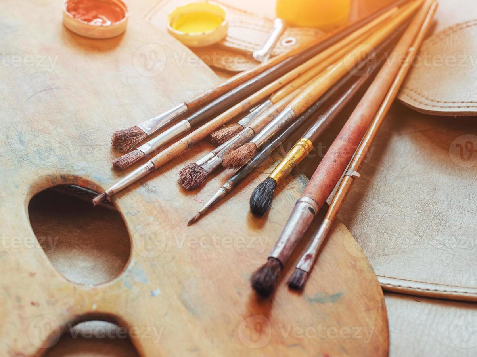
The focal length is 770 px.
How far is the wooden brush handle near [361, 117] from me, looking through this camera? 37.1 centimetres
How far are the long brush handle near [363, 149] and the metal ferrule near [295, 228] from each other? 6.1 centimetres
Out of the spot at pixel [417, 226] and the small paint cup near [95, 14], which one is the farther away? the small paint cup near [95, 14]
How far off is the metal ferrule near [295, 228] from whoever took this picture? 32.0 centimetres
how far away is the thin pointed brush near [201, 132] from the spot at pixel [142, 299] 9.1 centimetres
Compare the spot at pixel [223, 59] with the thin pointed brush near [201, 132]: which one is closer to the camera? the thin pointed brush near [201, 132]
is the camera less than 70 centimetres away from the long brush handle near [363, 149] yes
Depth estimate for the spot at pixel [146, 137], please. 36.1 centimetres
